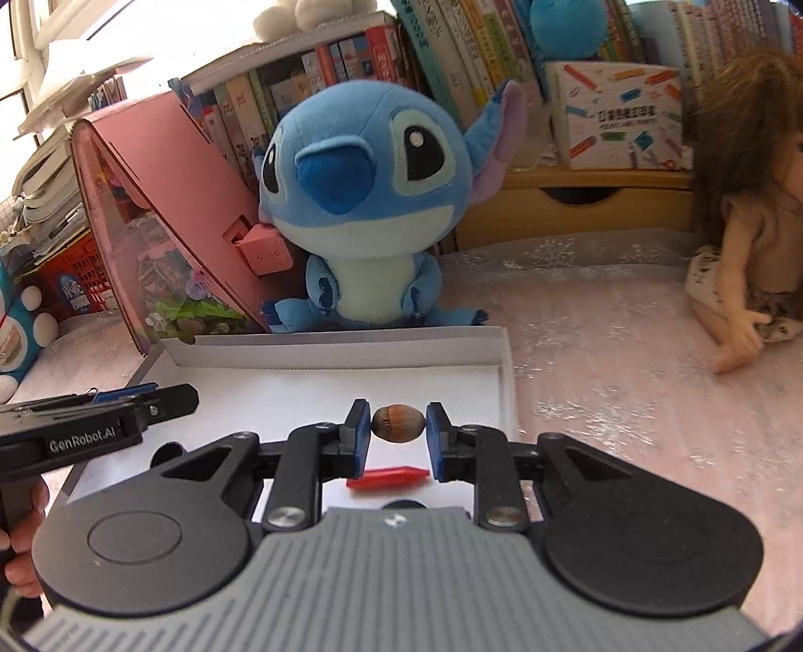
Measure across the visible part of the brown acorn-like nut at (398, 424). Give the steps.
True span ≈ 1.5 cm
Endpoints: (398, 404), (398, 443)
Span in pixels = 443 - 404 = 39 px
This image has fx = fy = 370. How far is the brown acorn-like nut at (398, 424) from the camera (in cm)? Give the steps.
Distance = focal length * true span / span in pixels = 370 * 1.5 / 39 = 14.2 cm
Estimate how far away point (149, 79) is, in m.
0.29
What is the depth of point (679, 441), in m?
0.16
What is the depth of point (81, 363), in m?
0.35
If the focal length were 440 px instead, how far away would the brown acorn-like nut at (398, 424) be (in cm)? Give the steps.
Distance = focal length * true span / span in pixels = 440 * 1.5 / 39 = 16.9 cm
